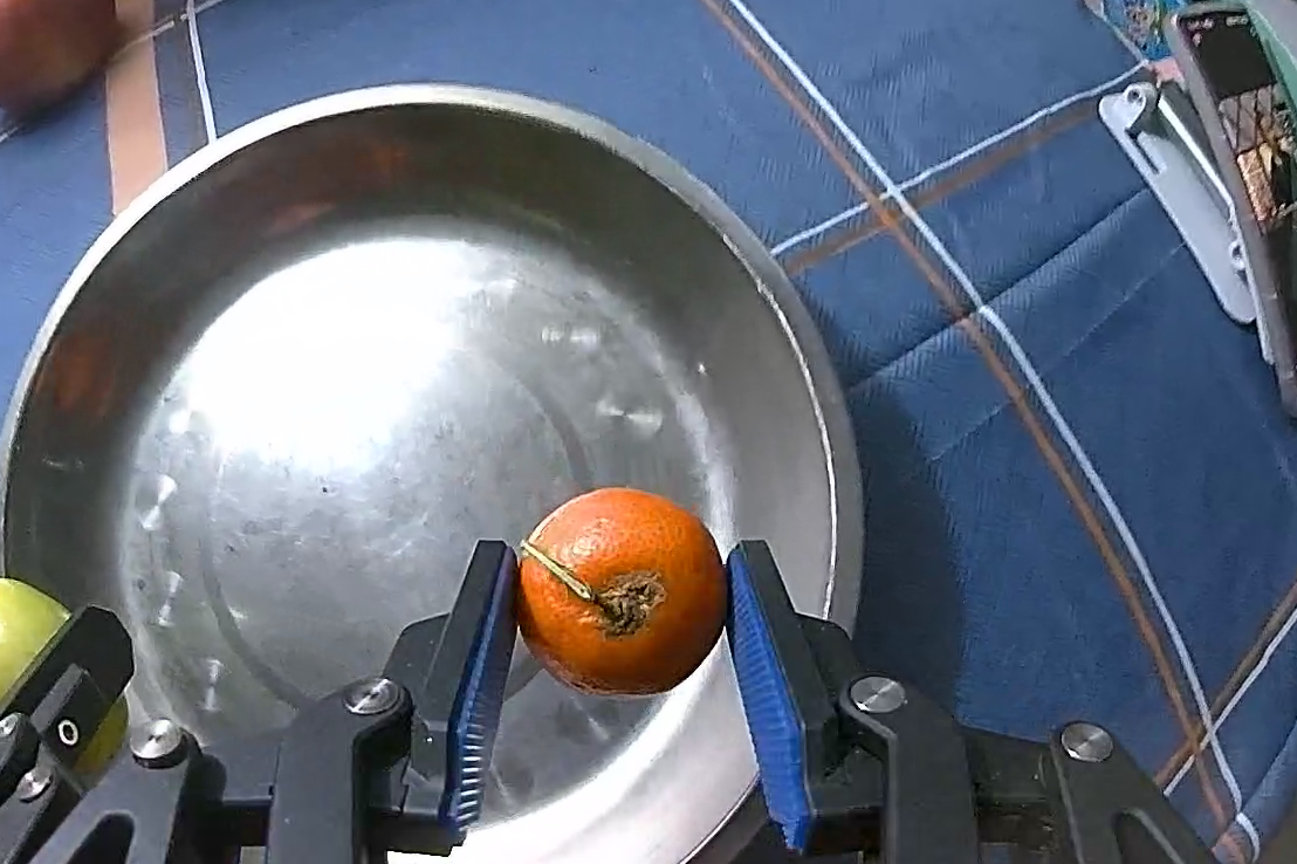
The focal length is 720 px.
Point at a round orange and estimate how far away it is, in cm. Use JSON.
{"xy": [632, 605], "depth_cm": 10.6}
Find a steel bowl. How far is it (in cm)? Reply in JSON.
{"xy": [398, 320], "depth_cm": 20.2}
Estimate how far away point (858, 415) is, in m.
0.19
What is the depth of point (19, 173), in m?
0.22
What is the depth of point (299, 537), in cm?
18.1
